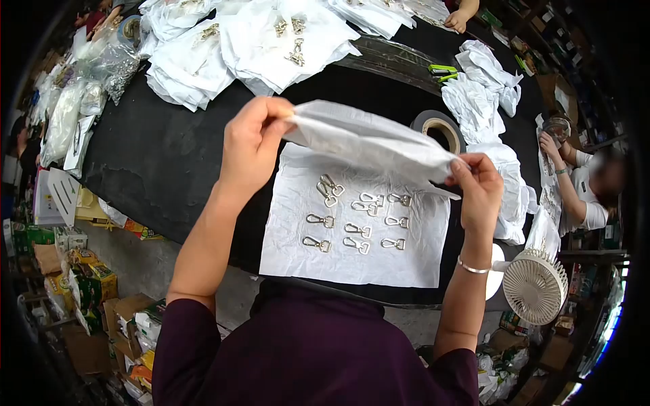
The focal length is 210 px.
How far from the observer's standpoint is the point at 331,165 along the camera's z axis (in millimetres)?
365

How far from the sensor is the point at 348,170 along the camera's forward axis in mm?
364

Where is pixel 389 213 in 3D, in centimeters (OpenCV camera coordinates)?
(12.9, 2.1, 37.0)

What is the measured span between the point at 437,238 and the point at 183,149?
0.552m

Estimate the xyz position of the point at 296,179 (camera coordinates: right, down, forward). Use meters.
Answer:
(-0.040, -0.039, 0.365)

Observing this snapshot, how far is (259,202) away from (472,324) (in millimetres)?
418

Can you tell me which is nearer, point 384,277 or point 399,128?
point 399,128

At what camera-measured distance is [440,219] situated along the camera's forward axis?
0.353 meters

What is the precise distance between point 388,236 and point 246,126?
0.298 meters

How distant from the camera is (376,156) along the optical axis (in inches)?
11.04

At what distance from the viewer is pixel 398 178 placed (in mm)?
365

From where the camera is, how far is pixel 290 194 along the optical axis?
1.182 feet

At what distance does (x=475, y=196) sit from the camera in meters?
0.211

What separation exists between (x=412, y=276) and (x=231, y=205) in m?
0.329

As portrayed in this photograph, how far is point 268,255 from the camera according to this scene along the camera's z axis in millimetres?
318

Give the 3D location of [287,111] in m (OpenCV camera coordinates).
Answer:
(-0.038, -0.107, 0.227)

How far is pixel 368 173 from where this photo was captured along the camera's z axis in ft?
1.188

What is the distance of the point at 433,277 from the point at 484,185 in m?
0.216

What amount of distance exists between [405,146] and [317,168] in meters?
0.168
